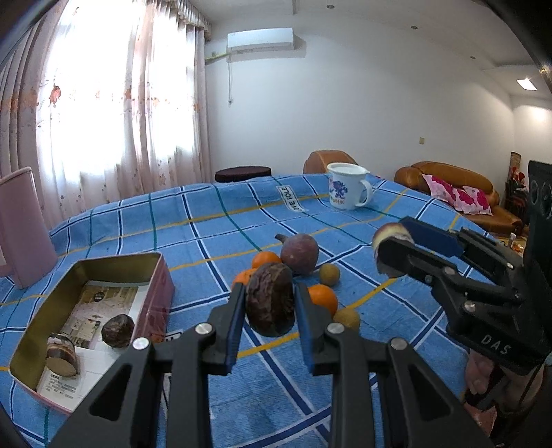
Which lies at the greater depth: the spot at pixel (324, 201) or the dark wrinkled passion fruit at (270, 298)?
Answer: the spot at pixel (324, 201)
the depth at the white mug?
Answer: 44.5 centimetres
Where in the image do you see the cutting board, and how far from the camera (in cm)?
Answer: This photo doesn't show any cutting board.
